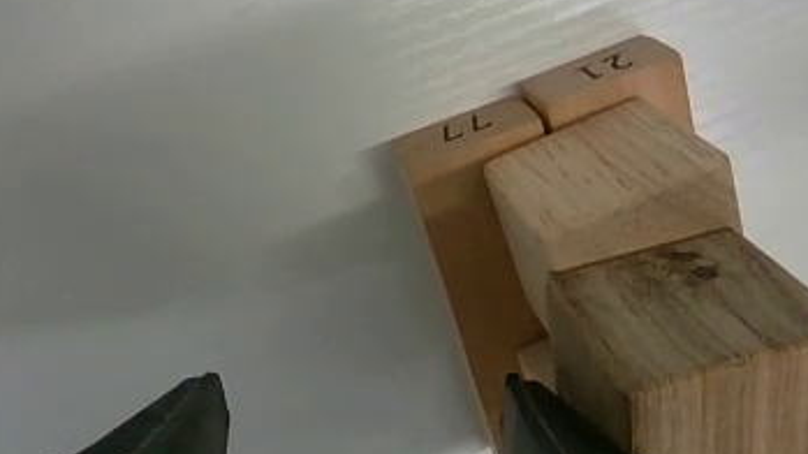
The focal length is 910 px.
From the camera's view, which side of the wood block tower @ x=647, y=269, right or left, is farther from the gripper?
Right.
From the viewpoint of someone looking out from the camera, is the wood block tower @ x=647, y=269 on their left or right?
Right.
